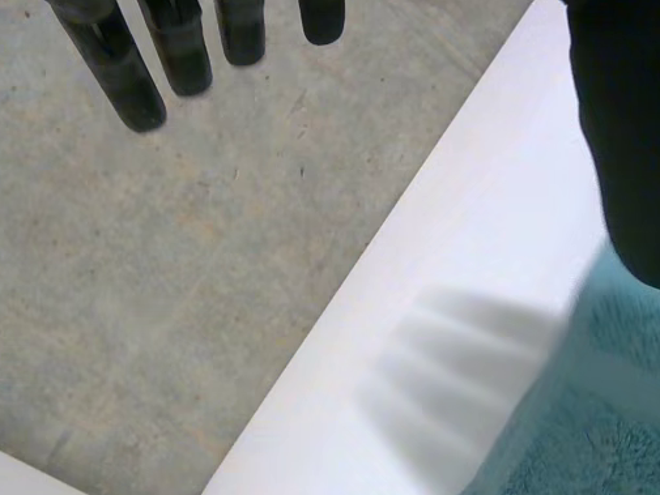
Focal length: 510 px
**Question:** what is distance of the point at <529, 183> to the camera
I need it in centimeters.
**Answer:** 35 cm from the camera.

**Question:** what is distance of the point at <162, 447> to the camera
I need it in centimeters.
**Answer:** 49 cm from the camera.

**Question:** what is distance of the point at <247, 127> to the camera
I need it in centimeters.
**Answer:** 50 cm from the camera.

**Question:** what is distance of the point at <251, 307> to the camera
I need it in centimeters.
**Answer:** 51 cm from the camera.

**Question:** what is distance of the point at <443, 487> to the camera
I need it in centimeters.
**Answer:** 25 cm from the camera.

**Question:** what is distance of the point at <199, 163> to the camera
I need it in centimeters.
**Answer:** 49 cm from the camera.

